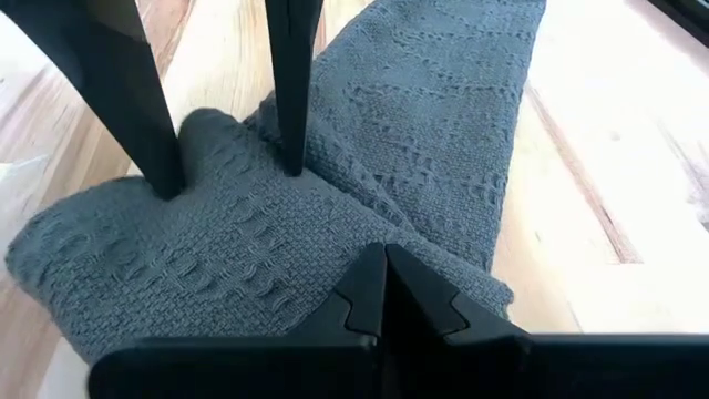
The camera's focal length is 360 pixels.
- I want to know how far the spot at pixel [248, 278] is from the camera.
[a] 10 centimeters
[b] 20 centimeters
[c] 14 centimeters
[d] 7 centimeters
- [a]
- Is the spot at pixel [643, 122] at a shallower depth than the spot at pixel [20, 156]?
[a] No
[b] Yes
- [a]
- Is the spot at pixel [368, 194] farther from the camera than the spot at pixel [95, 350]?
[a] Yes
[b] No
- [a]
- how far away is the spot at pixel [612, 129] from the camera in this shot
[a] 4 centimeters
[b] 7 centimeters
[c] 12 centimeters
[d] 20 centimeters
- [d]
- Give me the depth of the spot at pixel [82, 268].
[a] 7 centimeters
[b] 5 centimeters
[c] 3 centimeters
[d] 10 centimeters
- [d]
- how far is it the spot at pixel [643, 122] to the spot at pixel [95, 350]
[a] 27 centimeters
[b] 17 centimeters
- [a]
